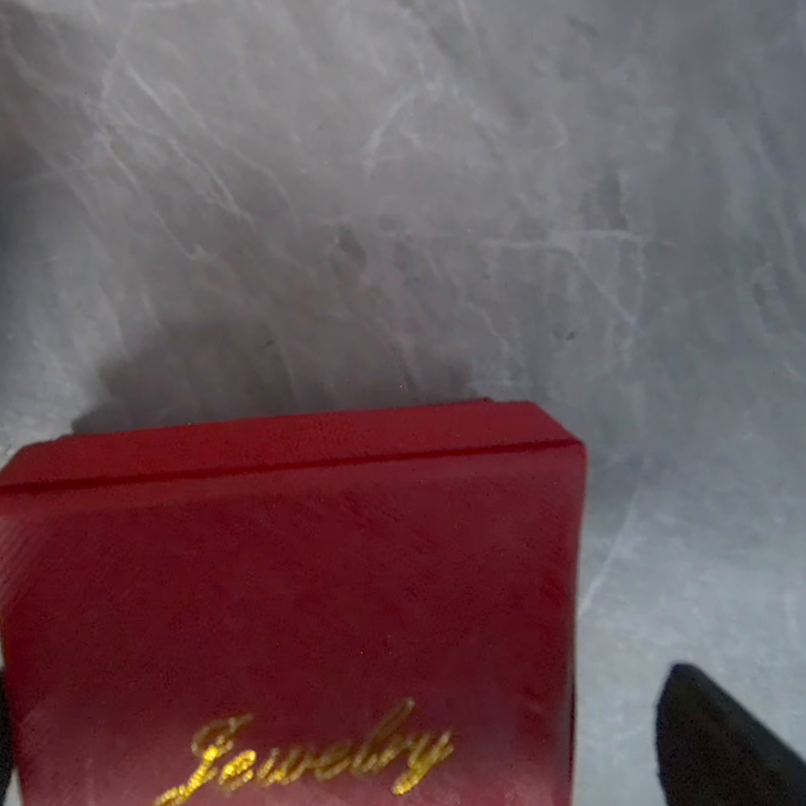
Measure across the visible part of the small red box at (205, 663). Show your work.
Actual size: about 7.8 cm
Edge pixels: (5, 663), (572, 663)
Apparent size = 572 - 5 = 567 px
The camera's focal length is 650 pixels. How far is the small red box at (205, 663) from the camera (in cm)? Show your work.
Distance = focal length * actual size / apparent size = 650 * 7.8 / 567 = 8.9 cm
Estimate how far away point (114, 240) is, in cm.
11.5
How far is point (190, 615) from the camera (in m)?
0.09
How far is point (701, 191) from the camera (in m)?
0.13
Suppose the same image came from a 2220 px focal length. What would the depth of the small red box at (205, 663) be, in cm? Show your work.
Distance = focal length * actual size / apparent size = 2220 * 7.8 / 567 = 30.5 cm
